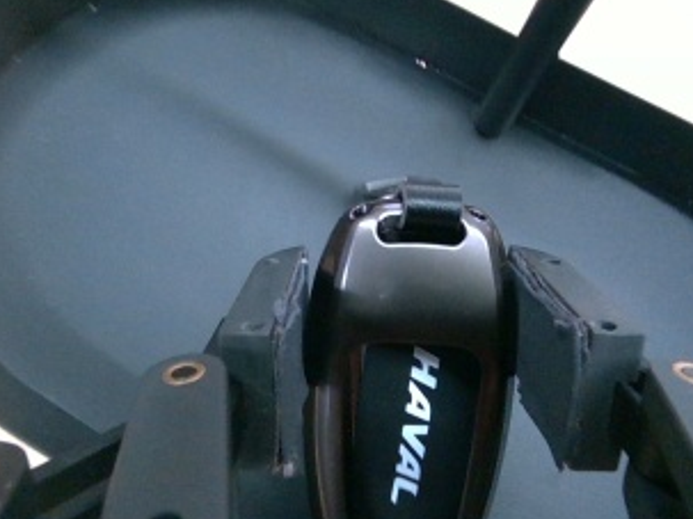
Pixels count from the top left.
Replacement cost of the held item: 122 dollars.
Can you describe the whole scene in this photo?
Two dark gripper jaws hold an object with a shiny metallic frame and white lettering on a black panel. Behind it is a smooth blue-grey surface with a dark edge, and a black rod stands near the top right. Bright white areas show beyond the edge.
Camera-to-glossy black car key fob at x=408, y=362 range? No need to be exact. Answer in a sentence.
It's roughly 3 inches from the lens.
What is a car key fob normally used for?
Locking, unlocking or starting a car.
the depth at the point at x=113, y=213? No need to be exact. Answer in a sentence.
I'd estimate 6 inches.
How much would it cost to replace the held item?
It would cost 122 dollars to replace.
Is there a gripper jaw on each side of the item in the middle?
Yes, one on each side.
How far does the thin post at x=527, y=60 lie from the point of view of this shot? No need to be exact. Answer in a sentence.
Its depth is about 5 inches.
